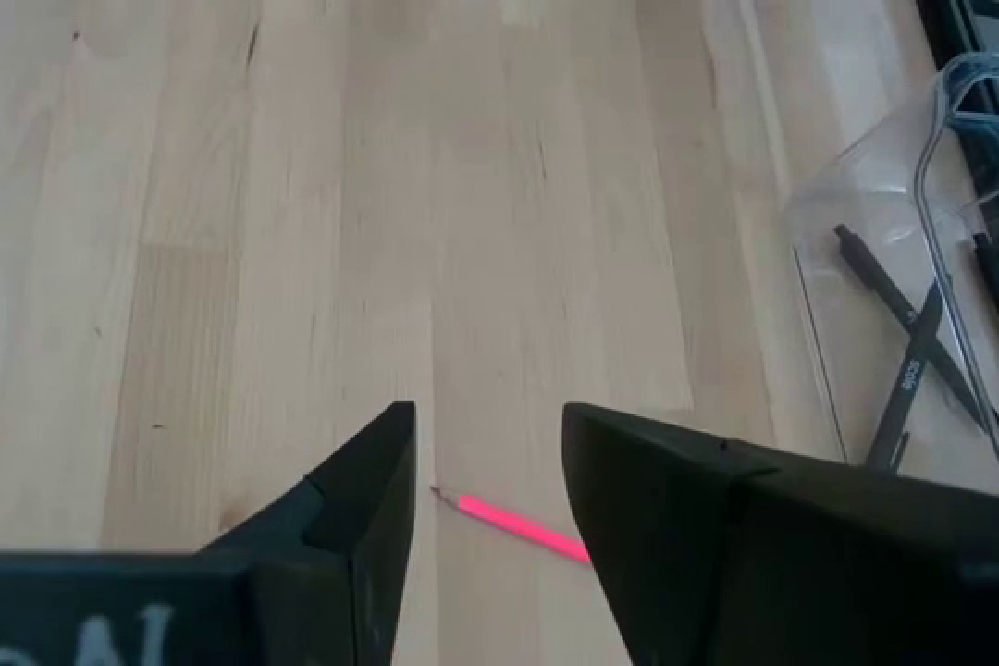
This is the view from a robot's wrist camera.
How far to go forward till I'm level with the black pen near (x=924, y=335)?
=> Still 9.9 inches.
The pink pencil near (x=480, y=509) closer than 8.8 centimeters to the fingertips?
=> No.
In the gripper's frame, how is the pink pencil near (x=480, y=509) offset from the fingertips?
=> It's 0.6 inches to the right, 4.7 inches down and 5.5 inches forward in the gripper's frame.
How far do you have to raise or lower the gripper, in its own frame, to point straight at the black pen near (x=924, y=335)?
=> The up/down offset of the black pen near (x=924, y=335) from the tool axis, in the end effector's frame, is 3.0 inches down.
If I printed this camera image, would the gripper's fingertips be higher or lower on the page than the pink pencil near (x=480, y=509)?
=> In the camera image, the gripper's fingertips appear higher than the pink pencil near (x=480, y=509).
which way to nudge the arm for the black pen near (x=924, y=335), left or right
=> Hmm, right.
